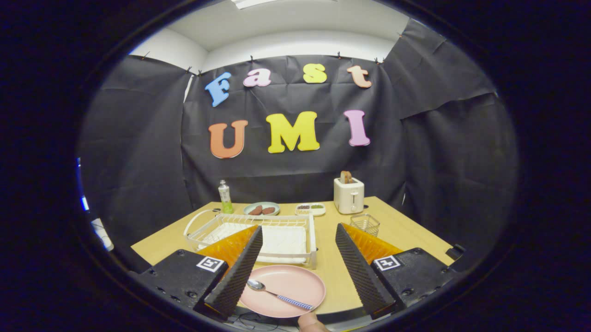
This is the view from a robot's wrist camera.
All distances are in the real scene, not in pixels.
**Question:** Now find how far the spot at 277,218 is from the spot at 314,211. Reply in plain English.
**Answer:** A string stretched from the spot at 314,211 to the spot at 277,218 would measure 9.8 inches.

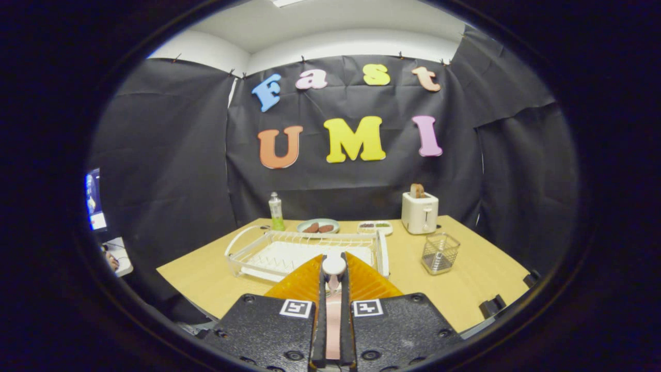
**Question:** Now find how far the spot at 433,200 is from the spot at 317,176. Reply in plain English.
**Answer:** A string stretched from the spot at 317,176 to the spot at 433,200 would measure 25.6 inches.

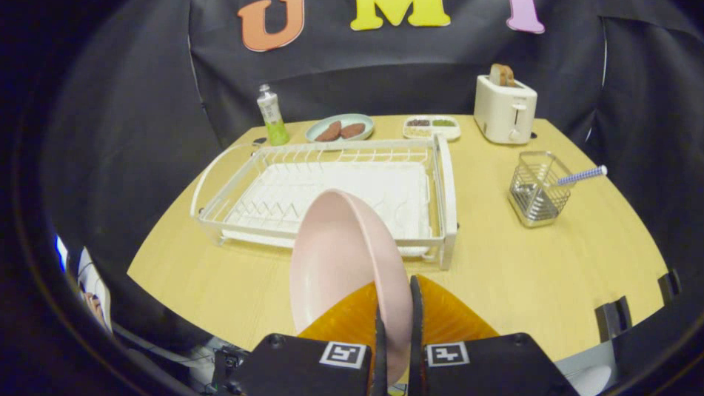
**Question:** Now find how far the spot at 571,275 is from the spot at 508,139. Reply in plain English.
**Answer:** A string stretched from the spot at 508,139 to the spot at 571,275 would measure 16.7 inches.

